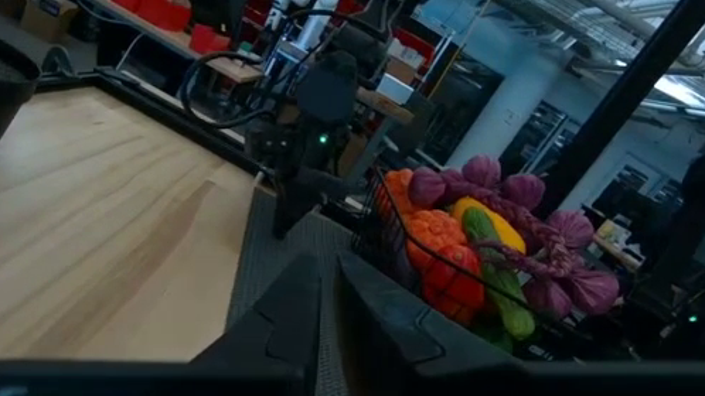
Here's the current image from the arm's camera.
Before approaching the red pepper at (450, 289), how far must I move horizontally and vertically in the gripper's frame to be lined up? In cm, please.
It's 16.0 cm to the right and 20.1 cm down.
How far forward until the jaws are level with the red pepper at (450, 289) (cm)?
Roughly 32.4 cm ahead of the tips.
